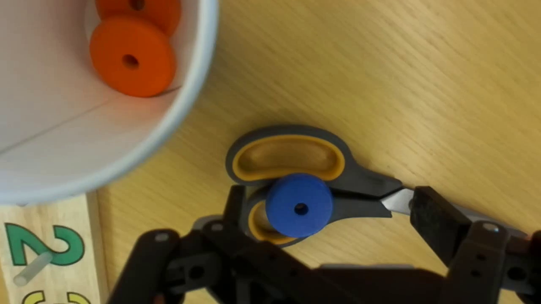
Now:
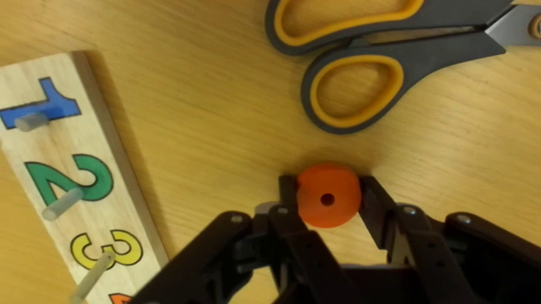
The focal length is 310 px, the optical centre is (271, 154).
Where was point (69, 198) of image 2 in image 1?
[40, 263]
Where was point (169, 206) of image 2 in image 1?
hidden
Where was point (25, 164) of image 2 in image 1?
[5, 224]
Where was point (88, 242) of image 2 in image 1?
[42, 299]
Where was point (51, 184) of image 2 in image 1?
[24, 245]
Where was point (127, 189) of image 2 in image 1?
[94, 262]
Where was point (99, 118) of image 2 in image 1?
[87, 200]
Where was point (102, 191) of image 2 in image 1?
[71, 258]
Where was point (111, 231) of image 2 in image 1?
[68, 293]
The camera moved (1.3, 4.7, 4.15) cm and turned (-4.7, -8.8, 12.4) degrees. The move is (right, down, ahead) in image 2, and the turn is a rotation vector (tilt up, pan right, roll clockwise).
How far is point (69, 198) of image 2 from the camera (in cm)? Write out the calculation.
In image 1: (40, 263)
Lens distortion: small
Without the rotation = (40, 263) rotated by (4.7, 8.8, -12.4) degrees = (134, 264)
Parallax in y = 264 - 198 = 66 px
Pixels from centre = 264 - 154 = 110 px
Depth = (focal length · move down - pixels from centre · move ahead) / parallax = (310 · 4.7 - 110 · 4.15) / 66 = (1457 - 456.5) / 66 = 1000.5 / 66 = 15.2 cm
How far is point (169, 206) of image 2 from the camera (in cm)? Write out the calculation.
In image 1: hidden, so can't triangulate
Depth by eye ≈ 17.7 cm
